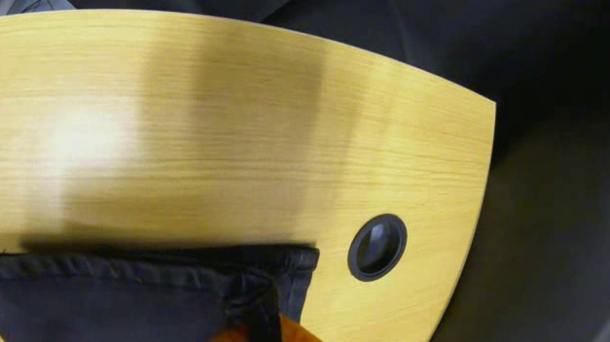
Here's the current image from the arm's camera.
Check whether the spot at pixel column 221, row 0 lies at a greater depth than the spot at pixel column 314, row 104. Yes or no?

Yes.

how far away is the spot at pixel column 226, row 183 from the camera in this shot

158 millimeters.

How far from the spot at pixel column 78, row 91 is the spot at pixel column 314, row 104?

126 millimeters.

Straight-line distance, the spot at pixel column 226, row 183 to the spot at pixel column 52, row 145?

94 millimeters.

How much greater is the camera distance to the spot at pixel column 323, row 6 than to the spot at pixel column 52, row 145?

336 millimeters.

